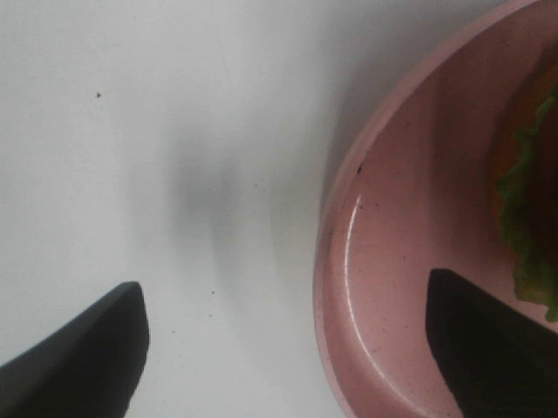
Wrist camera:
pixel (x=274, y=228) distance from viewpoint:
18 centimetres.
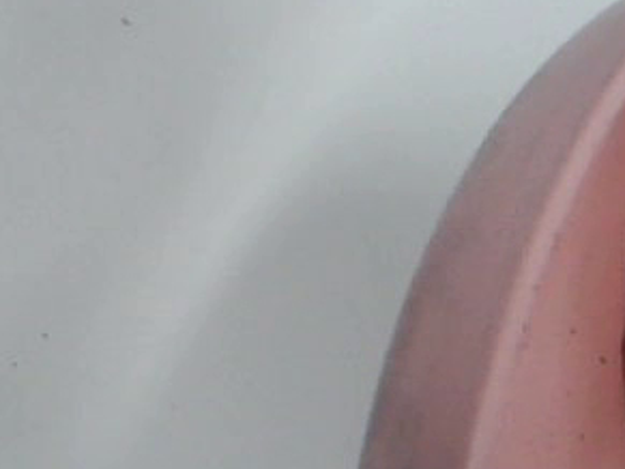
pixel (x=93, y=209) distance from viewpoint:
28 centimetres.
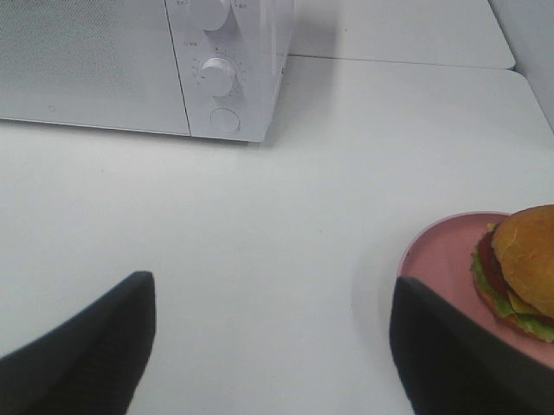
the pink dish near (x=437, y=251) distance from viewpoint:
40 centimetres.
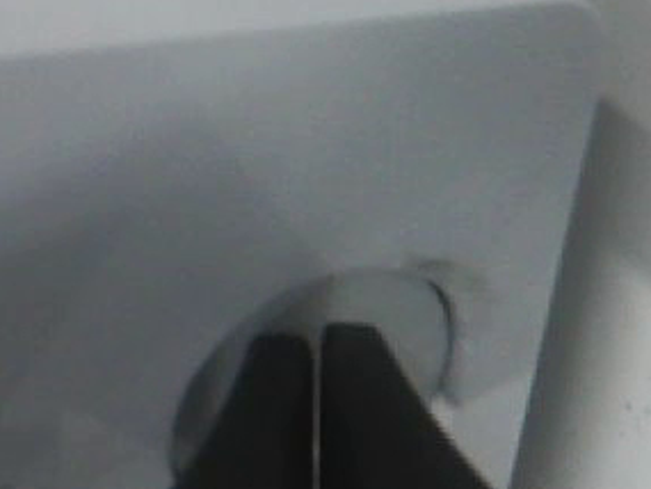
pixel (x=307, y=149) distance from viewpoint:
10 centimetres.
